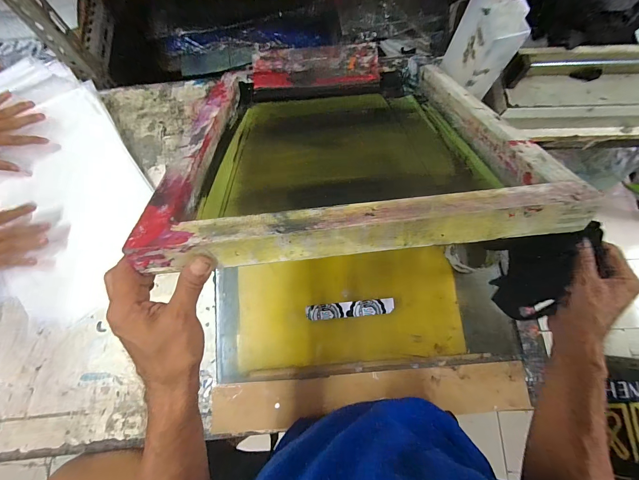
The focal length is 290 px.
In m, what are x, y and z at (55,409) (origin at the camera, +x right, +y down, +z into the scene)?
(-0.448, 0.288, 0.502)

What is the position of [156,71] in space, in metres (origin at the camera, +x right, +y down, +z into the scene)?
(-0.458, -0.475, 0.830)

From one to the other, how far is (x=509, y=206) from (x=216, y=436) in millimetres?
535

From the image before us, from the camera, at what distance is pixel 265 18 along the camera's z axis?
769 mm

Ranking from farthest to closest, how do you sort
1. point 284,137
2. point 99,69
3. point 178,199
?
point 99,69, point 284,137, point 178,199

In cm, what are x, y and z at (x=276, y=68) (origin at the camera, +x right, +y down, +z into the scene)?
(-8.2, -32.7, 56.3)

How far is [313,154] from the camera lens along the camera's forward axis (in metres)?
0.421

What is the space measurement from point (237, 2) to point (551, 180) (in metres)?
0.840

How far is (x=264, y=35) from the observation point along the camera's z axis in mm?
798

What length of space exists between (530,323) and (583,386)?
0.703ft

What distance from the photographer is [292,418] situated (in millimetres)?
497

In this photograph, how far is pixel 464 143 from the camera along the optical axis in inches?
15.70

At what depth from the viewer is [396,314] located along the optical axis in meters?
0.565

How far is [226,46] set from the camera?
828mm

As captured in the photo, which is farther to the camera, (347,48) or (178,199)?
(347,48)

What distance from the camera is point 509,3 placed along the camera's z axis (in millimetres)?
421

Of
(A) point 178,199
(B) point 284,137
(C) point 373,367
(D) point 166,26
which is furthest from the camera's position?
(D) point 166,26

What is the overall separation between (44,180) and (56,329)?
0.291 metres

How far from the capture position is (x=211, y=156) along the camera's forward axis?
0.393 m

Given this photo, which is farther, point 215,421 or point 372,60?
point 372,60

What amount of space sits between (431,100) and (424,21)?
36.8 cm

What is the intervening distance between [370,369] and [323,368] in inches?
3.19

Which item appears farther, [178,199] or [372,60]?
[372,60]
